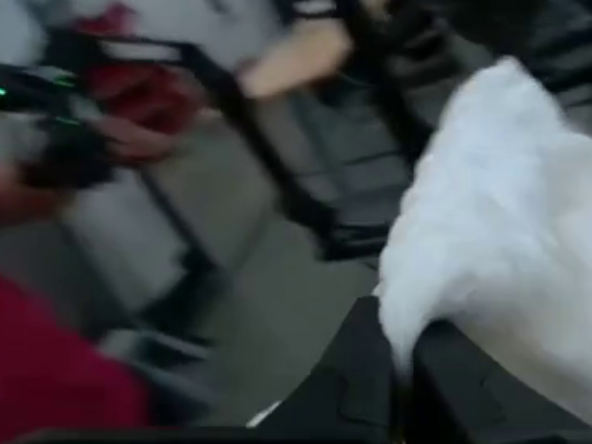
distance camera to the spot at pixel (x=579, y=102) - 1.12 m
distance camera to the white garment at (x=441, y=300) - 0.09 m
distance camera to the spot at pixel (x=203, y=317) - 2.74 m
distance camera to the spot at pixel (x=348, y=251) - 1.02 m
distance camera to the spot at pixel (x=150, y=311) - 2.49 m
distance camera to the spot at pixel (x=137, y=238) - 2.58 m
